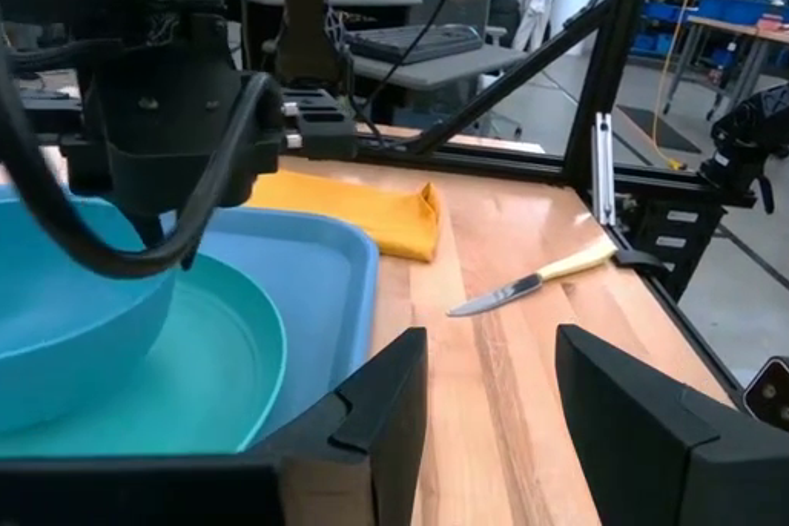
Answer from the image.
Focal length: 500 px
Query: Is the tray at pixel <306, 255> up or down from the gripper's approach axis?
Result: Down
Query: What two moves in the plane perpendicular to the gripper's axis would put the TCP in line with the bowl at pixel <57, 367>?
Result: Left by 17.7 cm, down by 6.3 cm
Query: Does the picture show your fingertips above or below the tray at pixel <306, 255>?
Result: Below
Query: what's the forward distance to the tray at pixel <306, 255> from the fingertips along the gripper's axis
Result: 31.1 cm
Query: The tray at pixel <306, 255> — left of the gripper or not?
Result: Yes
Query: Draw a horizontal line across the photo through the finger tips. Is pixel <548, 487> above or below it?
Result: Below
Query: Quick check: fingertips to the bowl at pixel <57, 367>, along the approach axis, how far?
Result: 8.6 cm
